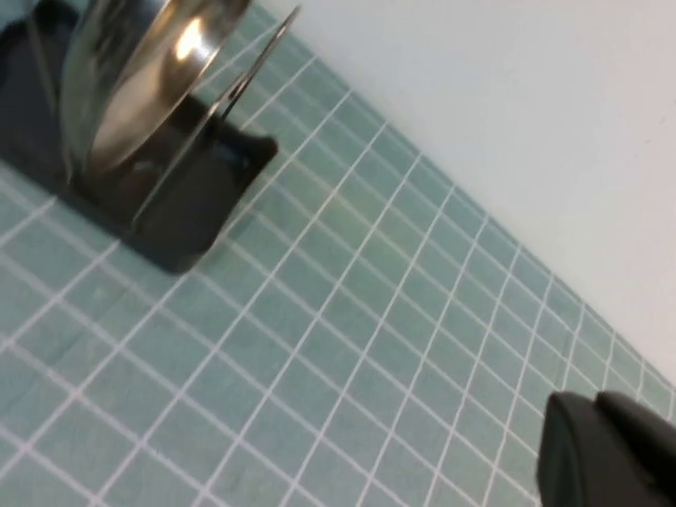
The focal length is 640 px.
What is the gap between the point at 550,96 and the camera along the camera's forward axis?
58.4 cm

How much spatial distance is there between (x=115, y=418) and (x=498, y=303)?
1.252 feet

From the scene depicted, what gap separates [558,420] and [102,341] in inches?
13.41

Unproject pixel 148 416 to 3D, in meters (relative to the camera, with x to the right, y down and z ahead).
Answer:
(-0.114, 0.090, 0.390)

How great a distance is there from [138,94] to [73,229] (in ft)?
0.320

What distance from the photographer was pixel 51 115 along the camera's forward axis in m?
0.450

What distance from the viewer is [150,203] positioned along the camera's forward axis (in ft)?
1.514

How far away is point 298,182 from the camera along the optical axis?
552 mm

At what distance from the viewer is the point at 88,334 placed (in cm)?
39.3

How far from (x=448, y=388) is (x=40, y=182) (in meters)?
0.346

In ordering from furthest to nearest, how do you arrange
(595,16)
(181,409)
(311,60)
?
(311,60), (595,16), (181,409)

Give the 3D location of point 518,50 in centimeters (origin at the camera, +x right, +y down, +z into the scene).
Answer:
(16.1, -19.2, 57.0)

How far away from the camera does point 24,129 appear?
434 mm

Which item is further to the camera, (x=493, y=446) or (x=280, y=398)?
(x=493, y=446)

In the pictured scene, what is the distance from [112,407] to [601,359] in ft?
1.658

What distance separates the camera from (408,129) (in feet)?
2.183

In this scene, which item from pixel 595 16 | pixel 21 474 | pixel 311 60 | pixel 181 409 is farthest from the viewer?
pixel 311 60

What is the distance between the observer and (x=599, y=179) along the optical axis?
61.5cm

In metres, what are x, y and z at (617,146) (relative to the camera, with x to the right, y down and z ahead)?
(0.255, -0.110, 0.587)

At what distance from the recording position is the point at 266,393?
1.448 feet

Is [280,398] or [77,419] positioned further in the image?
[280,398]

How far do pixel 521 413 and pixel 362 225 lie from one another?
8.61 inches

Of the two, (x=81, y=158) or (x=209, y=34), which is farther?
(x=209, y=34)
